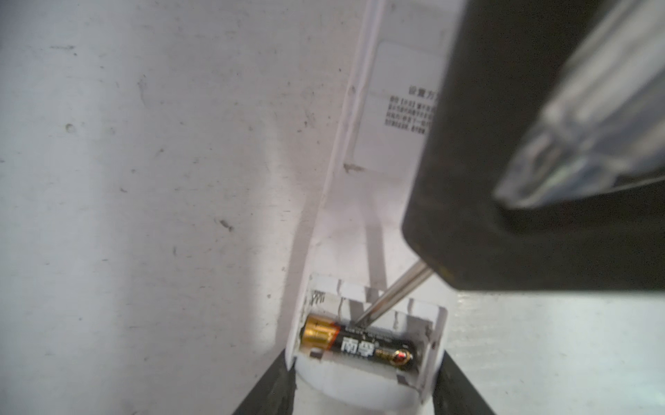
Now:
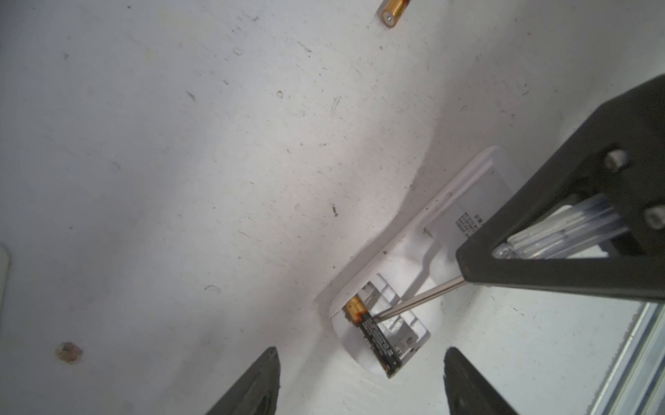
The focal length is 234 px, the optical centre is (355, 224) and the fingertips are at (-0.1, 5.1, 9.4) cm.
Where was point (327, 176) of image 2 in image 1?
[190, 188]
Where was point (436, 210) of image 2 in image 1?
[346, 127]
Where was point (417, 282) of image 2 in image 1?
[374, 253]
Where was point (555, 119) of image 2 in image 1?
out of view
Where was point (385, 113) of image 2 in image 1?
[214, 53]
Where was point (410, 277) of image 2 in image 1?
[359, 254]
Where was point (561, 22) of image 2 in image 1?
out of view
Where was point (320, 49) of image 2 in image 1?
[83, 35]
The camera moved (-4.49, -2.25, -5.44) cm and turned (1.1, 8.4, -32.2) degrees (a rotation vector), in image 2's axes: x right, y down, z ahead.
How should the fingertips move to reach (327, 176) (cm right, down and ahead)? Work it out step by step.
Match in image 1: (190, 188)
Lens distortion: small
With the camera's turn undone = (190, 188) rotated by (-1.1, -8.4, 32.2) degrees = (186, 88)
Shift in x = 186 - 327 = -141 px
Pixels from centre = 186 - 355 = -169 px
Depth = (focal length · move right - pixels from centre · move ahead) / shift = (234 · (-4.49) - (-169) · (-5.44)) / (-141) = (-1050.66 - 919.36) / (-141) = -1970.02 / (-141) = 14.0 cm
Right of the camera ≈ -1.7 cm
Down from the camera ≈ -2.7 cm
Offset = (right, down, depth) - fingertips = (-1.7, -2.7, 14.0) - (-0.1, 5.1, 9.4) = (-1.6, -7.8, 4.6) cm
Would the fingertips close on that exact spot? no
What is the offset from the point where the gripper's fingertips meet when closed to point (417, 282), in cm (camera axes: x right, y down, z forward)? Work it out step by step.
Match in image 1: (374, 253)
Lens distortion: small
With the camera's turn undone = (374, 253) rotated by (-1.1, -8.4, 32.2) degrees = (322, 254)
Shift in x = 322 - 417 = -95 px
Pixels from centre = 322 - 355 = -33 px
Depth = (focal length · move right - pixels from centre · move ahead) / shift = (234 · (-4.49) - (-33) · (-5.44)) / (-95) = (-1050.66 - 179.52) / (-95) = -1230.18 / (-95) = 12.9 cm
Right of the camera ≈ 3.4 cm
Down from the camera ≈ 3.0 cm
Offset = (right, down, depth) - fingertips = (3.4, 3.0, 12.9) - (-0.1, 5.1, 9.4) = (3.5, -2.1, 3.5) cm
Would the fingertips close on that exact spot? no
